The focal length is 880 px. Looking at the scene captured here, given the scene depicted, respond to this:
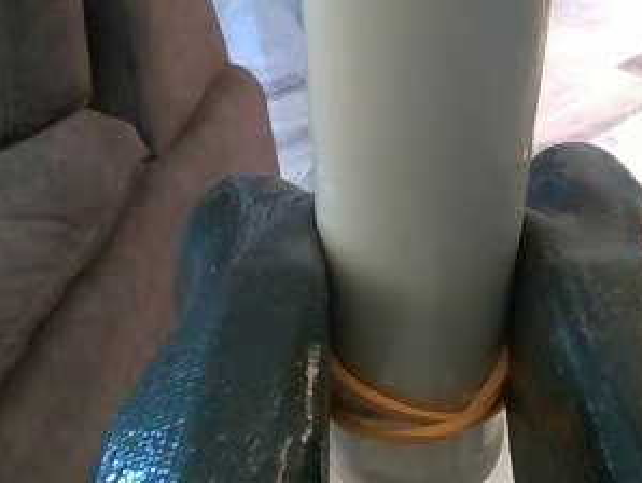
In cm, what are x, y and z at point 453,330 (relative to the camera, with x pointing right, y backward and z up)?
(1.3, -8.5, -0.8)

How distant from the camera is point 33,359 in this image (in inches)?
23.83

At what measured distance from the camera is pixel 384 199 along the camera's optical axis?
7.6 centimetres

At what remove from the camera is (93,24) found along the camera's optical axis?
2.553 ft

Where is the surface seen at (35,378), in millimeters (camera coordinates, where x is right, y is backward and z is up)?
(-190, -602, -90)

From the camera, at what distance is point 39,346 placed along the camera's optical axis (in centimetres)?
61.1

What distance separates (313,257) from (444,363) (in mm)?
17

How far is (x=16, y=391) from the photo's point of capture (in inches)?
23.05

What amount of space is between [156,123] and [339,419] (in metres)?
0.75

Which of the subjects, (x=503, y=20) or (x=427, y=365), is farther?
(x=427, y=365)

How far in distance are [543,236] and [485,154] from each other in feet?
0.04

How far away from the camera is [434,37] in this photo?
0.07 m

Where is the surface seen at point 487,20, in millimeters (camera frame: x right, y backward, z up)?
(13, -66, 17)

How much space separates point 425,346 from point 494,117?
0.081ft

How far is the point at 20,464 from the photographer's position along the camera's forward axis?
58.1 cm

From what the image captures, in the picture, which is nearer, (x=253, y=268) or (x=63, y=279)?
(x=253, y=268)

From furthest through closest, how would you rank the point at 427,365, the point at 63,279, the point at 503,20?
1. the point at 63,279
2. the point at 427,365
3. the point at 503,20

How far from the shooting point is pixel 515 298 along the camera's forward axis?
0.08 metres

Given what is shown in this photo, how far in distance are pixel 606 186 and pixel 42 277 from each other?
1.893 feet

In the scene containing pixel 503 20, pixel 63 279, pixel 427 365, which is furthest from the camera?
pixel 63 279

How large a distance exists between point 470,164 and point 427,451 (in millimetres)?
35

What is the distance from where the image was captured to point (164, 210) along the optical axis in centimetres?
78.5
